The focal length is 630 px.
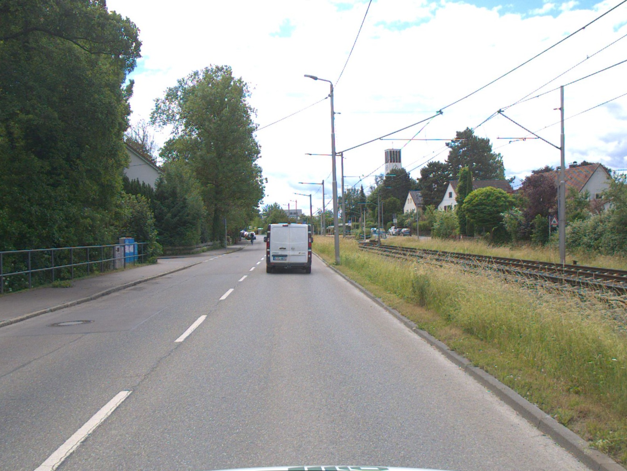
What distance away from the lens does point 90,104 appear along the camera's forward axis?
61.2 feet

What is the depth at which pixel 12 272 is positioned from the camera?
2017 cm

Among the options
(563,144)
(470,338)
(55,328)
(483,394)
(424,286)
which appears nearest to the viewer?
(483,394)

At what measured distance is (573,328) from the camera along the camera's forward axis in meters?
6.92

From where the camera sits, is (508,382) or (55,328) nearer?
(508,382)

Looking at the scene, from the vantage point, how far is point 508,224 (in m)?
58.5

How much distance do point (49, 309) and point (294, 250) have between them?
38.6 feet

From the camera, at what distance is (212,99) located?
6834cm

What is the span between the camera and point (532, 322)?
831 cm

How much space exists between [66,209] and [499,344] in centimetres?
1872

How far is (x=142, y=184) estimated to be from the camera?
202 ft

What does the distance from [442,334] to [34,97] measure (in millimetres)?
16691

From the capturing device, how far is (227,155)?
7182 centimetres

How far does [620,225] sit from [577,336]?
37.1 meters

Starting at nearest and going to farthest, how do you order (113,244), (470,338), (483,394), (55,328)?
(483,394), (470,338), (55,328), (113,244)

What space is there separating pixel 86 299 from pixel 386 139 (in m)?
19.1

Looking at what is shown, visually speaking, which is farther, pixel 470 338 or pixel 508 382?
pixel 470 338

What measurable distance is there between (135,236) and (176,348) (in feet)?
92.6

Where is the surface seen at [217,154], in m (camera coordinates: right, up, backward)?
(-10.83, 8.65, -70.92)

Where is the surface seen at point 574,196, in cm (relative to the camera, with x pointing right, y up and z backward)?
(2439, 343, -5944)

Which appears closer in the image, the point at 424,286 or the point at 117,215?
the point at 424,286

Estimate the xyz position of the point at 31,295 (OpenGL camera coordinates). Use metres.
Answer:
(-7.79, -1.58, -17.41)

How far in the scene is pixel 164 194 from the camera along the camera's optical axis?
54706 millimetres
